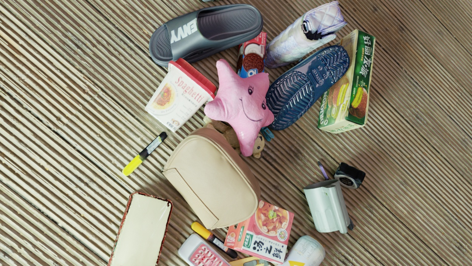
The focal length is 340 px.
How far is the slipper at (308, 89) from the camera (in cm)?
80.8
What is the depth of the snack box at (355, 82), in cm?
84.6
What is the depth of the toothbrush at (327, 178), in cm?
83.7
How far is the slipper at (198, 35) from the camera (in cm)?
74.1
